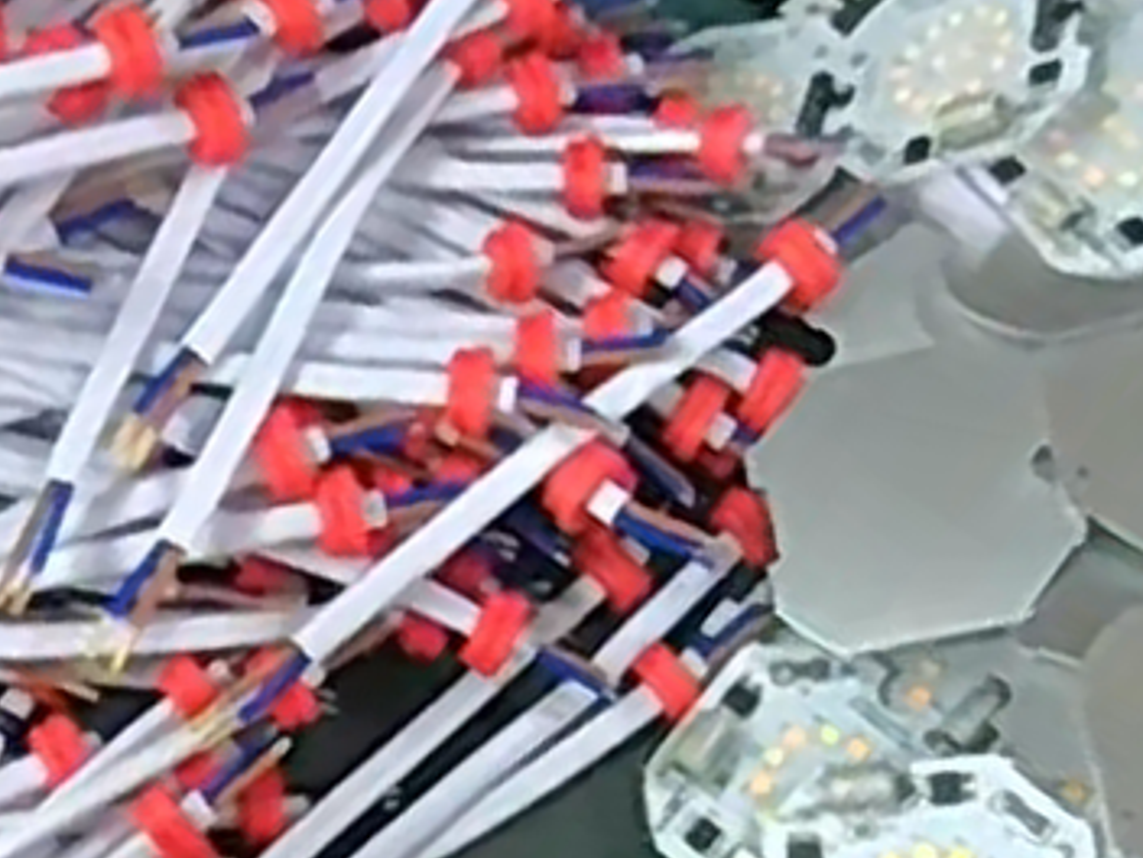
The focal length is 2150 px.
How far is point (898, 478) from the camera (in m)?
0.333
